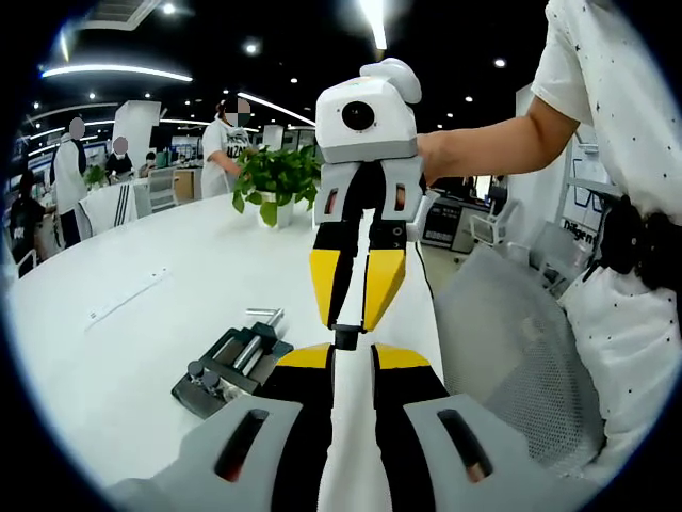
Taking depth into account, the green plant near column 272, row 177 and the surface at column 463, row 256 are 287.0 cm apart.
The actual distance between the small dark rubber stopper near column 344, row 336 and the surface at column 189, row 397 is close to 19.2 cm.
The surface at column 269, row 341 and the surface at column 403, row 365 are 23.4 cm apart.
